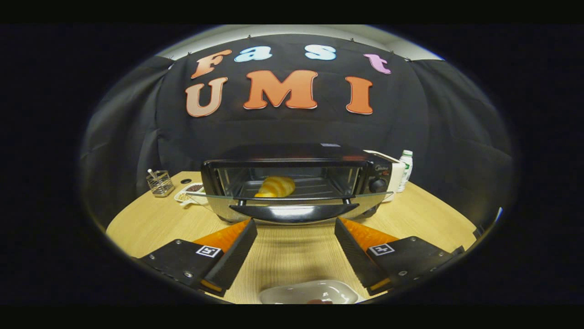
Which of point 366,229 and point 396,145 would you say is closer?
point 366,229

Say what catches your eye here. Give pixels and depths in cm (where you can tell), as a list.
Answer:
- small white tray (190, 192)
- toaster oven (296, 181)
- pale wooden table (292, 251): 23.3 cm
- round knob (378, 185): 23.8 cm
- wire basket (159, 183)
- white dish (310, 292)

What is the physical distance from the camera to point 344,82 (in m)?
0.663

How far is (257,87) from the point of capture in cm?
66.9

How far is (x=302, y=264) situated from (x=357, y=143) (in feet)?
2.552

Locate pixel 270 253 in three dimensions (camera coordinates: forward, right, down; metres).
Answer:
(0.225, -0.045, 0.169)

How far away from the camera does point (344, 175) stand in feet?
1.085

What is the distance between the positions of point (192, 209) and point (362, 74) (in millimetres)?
1075

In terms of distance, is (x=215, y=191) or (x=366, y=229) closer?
(x=366, y=229)

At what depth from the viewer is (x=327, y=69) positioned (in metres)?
0.632

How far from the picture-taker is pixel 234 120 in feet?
2.431

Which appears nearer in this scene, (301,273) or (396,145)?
(301,273)

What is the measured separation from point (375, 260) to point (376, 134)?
2.926 feet

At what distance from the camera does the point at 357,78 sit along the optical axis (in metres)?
0.648

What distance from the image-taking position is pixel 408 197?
1.371 feet

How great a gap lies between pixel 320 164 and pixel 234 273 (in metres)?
0.216

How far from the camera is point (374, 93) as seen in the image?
2.242 feet

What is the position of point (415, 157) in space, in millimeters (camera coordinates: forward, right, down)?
(823, 865, -105)
